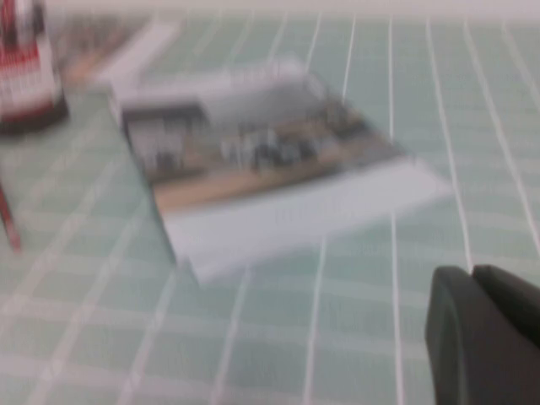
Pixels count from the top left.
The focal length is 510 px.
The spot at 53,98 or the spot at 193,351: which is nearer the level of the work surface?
The spot at 193,351.
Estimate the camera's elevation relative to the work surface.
Around 24.4 centimeters.
